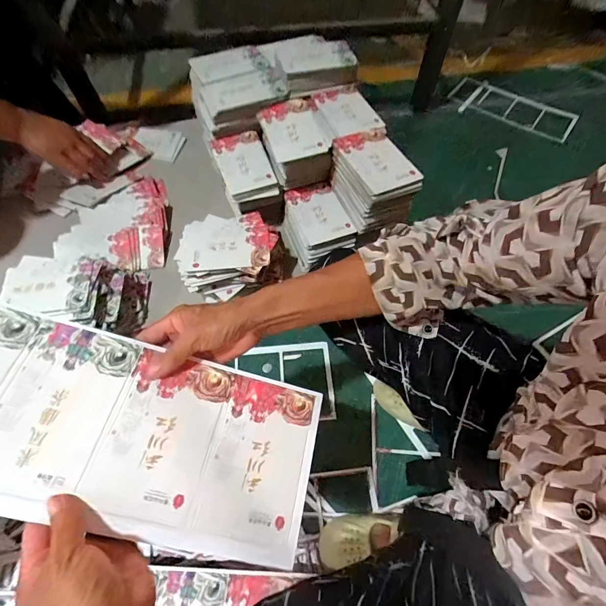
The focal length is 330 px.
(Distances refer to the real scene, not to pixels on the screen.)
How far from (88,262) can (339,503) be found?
0.59 metres

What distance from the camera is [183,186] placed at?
0.84 metres

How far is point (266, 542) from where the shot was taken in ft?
0.98

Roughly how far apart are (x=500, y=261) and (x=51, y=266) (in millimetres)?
637

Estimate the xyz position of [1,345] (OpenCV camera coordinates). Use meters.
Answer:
(-0.276, 0.039, 0.304)

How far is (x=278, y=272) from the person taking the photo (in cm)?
58.1

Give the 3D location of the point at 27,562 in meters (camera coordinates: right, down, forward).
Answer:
(-0.203, 0.191, 0.245)

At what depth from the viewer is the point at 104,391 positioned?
0.31m

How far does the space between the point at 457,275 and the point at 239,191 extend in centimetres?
40.6

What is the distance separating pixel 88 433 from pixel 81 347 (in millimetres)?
82

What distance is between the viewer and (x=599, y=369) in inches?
9.04

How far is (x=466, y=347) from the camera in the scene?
404 millimetres

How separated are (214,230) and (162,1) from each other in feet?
3.33

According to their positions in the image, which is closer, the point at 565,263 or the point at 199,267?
the point at 565,263

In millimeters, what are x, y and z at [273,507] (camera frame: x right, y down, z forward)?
(-28, 193, 313)

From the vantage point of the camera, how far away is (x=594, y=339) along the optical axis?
222mm

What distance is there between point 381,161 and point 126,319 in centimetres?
49.7

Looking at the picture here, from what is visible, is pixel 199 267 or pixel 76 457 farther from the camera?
pixel 199 267

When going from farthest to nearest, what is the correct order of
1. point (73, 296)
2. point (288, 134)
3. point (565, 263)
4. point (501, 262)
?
1. point (288, 134)
2. point (73, 296)
3. point (501, 262)
4. point (565, 263)

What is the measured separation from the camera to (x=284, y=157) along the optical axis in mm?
556

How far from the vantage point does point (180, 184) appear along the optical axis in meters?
0.83

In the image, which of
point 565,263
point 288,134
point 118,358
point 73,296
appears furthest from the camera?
point 288,134

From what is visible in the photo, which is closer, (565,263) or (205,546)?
(565,263)
